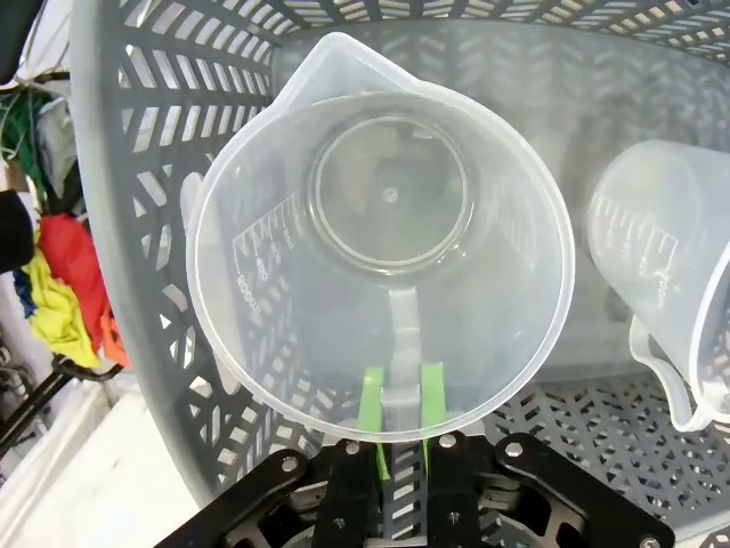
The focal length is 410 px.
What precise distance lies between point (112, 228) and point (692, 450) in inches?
10.92

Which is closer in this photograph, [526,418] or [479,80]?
[479,80]

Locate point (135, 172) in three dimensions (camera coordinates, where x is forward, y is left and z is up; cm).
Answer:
(9.5, 6.2, 2.8)

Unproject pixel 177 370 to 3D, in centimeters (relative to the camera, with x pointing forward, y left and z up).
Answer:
(11.8, 5.9, -2.8)

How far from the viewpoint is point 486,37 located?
16.5cm

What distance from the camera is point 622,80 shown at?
164mm

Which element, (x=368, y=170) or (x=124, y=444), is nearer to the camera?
(x=368, y=170)

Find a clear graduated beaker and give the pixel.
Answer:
(388,263)

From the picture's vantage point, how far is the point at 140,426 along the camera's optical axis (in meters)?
1.315

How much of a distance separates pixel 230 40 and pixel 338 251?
102 mm

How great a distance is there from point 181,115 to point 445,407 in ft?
0.393

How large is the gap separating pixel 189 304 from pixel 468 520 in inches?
4.03

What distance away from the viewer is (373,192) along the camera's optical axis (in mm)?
181

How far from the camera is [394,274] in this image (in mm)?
191

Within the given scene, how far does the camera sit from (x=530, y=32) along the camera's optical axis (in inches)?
6.37

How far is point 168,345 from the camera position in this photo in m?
0.114

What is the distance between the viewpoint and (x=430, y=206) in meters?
0.182
